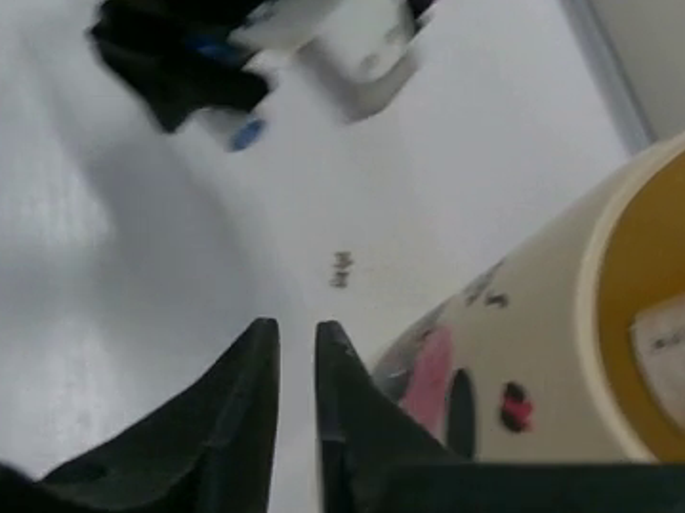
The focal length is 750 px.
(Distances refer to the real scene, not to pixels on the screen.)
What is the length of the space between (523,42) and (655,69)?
13.0 centimetres

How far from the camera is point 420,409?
353 mm

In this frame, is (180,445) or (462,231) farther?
(462,231)

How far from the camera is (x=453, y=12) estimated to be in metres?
0.686

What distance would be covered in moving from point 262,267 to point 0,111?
201mm

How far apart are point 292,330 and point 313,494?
10.5cm

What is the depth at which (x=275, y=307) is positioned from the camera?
1.639 feet

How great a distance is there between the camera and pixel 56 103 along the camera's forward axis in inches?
19.78

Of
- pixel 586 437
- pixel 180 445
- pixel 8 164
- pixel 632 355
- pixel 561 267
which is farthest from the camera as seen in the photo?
pixel 8 164

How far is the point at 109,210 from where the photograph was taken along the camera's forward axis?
1.592ft

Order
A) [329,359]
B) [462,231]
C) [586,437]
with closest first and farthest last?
[329,359] → [586,437] → [462,231]

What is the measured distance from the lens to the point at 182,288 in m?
0.481

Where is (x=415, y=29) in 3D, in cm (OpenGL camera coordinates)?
(3.1, 9.7, -32.0)

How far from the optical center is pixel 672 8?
693 mm

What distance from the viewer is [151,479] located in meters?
0.073

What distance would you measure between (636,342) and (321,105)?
1.087 feet

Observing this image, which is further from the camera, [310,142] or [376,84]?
[310,142]

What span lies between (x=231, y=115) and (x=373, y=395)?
0.860 ft

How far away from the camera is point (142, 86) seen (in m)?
0.390

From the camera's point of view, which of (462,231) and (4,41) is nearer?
(4,41)

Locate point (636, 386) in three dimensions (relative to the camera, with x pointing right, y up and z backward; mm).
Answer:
(128, -56, -329)

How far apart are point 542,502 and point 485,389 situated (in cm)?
27.7

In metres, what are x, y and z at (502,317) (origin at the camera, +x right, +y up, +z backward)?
(0.065, -0.025, -0.307)
